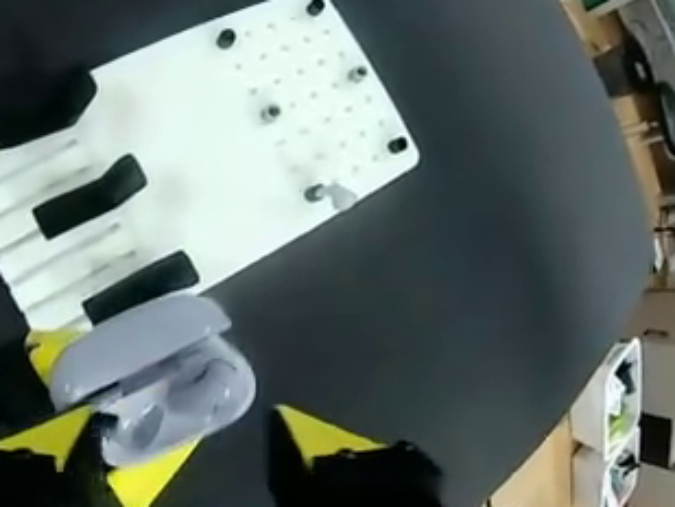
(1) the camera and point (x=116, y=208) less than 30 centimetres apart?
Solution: Yes.
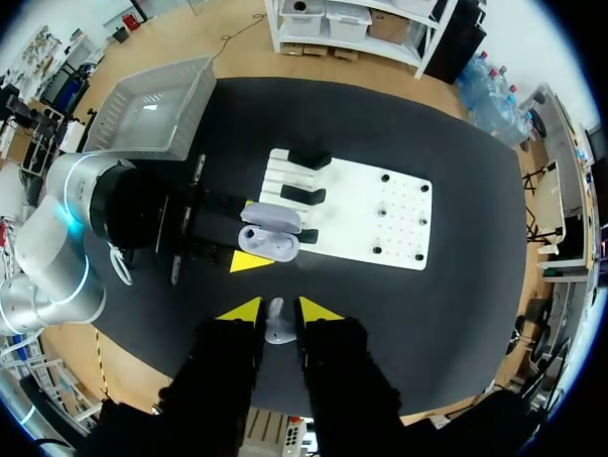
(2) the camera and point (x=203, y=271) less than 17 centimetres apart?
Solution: No.
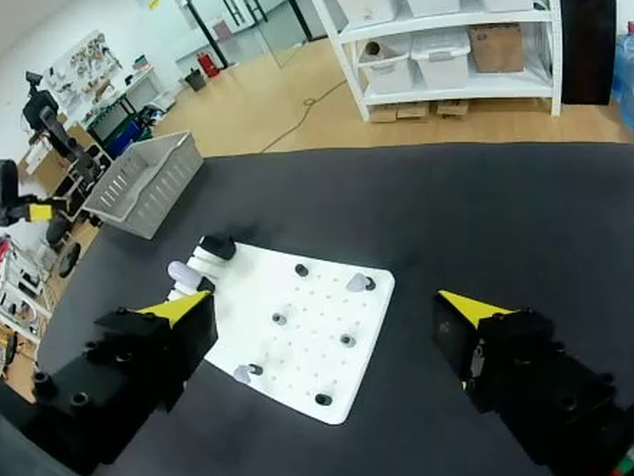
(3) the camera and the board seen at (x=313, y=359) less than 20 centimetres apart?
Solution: No.
